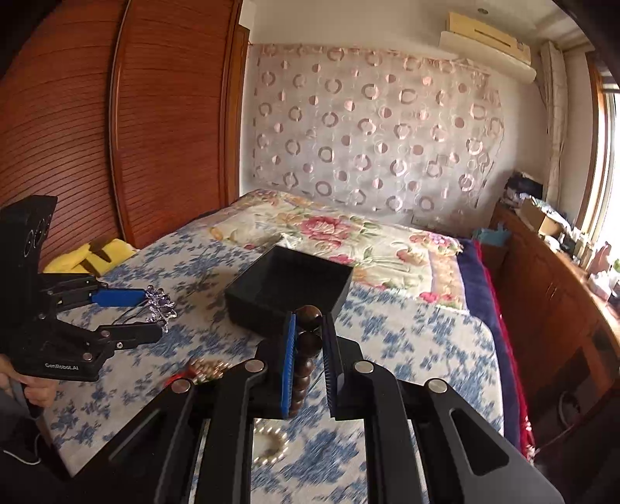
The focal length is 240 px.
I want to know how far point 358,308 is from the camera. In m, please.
0.345 meters.

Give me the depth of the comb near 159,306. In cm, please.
17.8 centimeters.

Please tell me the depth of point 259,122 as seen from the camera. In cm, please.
199.3 centimeters.

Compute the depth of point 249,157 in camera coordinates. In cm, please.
220.6 centimeters.

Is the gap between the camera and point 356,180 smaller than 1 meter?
No.

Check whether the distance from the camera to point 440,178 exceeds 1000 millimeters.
Yes.

